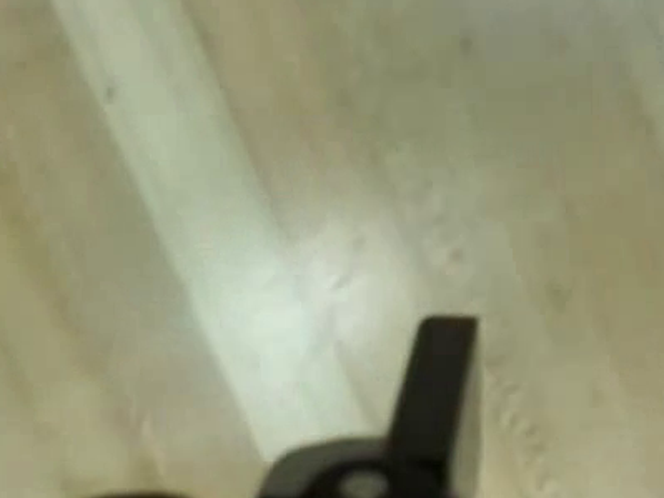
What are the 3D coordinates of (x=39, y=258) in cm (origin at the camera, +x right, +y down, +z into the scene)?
(-6.0, 0.2, 27.9)

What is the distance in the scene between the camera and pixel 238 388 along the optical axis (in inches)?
10.57

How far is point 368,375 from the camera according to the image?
10.03 inches

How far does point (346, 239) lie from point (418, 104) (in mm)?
32

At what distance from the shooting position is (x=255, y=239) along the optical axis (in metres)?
0.256

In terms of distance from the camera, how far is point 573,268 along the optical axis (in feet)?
0.755

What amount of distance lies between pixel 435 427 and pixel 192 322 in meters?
0.143

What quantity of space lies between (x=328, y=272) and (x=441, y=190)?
3.1cm

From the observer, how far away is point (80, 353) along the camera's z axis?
282 millimetres

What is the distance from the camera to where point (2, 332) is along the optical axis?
0.948 feet

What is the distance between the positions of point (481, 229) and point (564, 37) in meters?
0.041

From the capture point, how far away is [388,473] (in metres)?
0.120

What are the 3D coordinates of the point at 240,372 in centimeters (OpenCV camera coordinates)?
(-1.8, 2.6, 26.7)

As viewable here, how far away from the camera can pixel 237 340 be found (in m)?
0.265

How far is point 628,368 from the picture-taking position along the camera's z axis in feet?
0.758

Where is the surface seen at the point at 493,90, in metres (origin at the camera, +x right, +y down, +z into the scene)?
(0.030, -0.030, 0.227)

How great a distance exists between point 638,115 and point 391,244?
5.6cm
